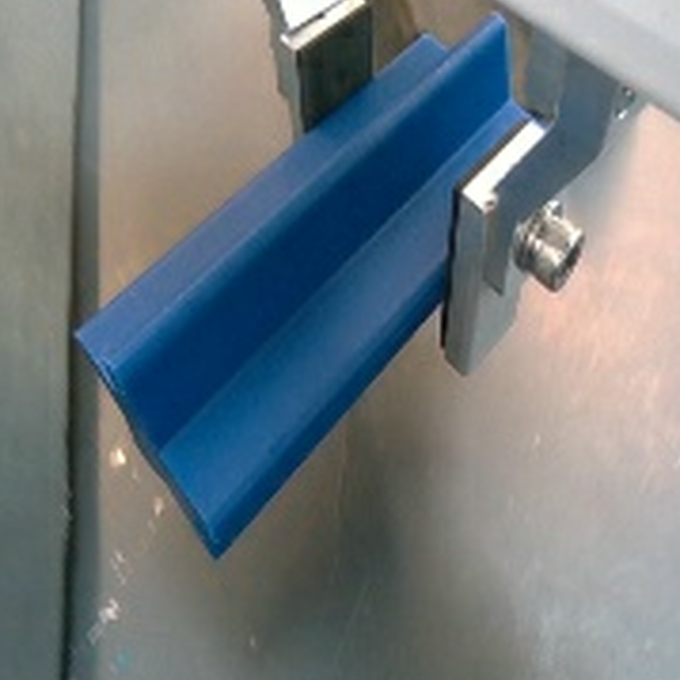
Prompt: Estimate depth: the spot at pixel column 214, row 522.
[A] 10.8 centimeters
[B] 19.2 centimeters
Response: [A] 10.8 centimeters

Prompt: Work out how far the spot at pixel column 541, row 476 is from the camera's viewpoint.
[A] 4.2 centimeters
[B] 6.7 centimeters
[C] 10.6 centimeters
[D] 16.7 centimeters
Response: [D] 16.7 centimeters

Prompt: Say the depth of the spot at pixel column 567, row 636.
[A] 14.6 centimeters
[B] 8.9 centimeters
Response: [A] 14.6 centimeters

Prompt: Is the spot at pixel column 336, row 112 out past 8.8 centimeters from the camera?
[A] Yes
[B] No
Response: [A] Yes

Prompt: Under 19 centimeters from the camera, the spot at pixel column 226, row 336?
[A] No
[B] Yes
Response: [B] Yes

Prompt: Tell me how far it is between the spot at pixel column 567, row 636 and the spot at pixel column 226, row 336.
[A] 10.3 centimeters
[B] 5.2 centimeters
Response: [A] 10.3 centimeters

